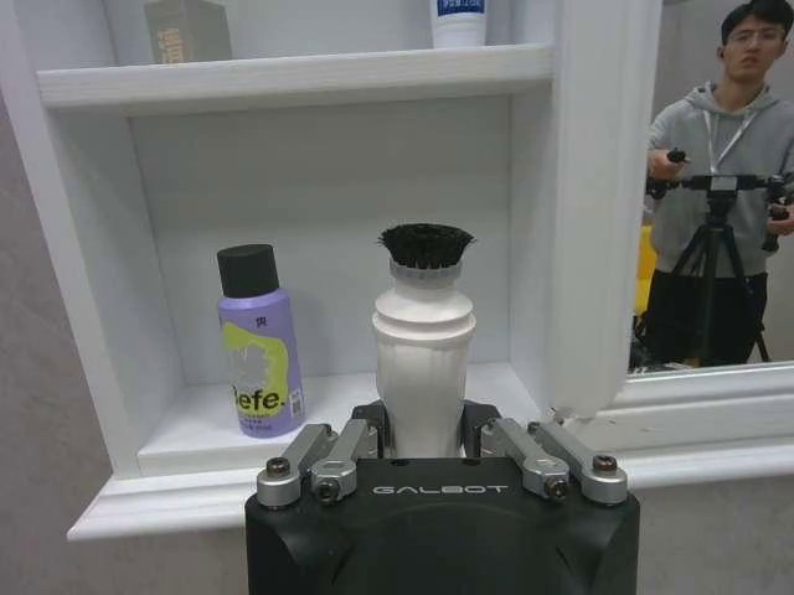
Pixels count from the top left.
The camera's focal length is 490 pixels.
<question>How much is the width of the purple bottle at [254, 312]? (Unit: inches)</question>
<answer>1.7 inches</answer>
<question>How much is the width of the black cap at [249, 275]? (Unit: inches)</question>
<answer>1.2 inches</answer>
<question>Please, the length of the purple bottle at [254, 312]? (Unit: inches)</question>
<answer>4.8 inches</answer>
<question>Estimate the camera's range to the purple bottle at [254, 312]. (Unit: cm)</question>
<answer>29.5 centimetres</answer>
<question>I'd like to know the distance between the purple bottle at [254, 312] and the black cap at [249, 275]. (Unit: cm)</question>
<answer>2.3 centimetres</answer>
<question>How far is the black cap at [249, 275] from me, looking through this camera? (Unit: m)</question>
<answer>0.296 metres</answer>
